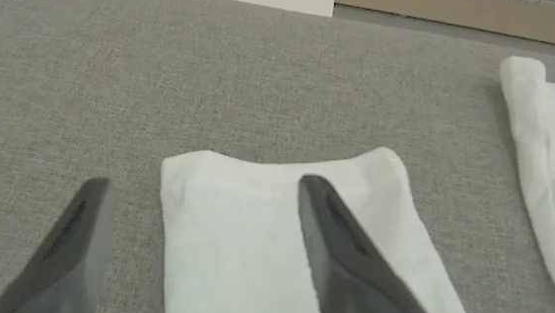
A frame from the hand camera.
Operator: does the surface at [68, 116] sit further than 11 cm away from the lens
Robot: yes
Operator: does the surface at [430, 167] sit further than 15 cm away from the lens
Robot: yes
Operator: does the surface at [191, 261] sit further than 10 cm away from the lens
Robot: yes
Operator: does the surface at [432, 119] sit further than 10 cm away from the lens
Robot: yes
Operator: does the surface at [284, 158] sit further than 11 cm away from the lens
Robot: yes
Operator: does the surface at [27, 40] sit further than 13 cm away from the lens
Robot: yes
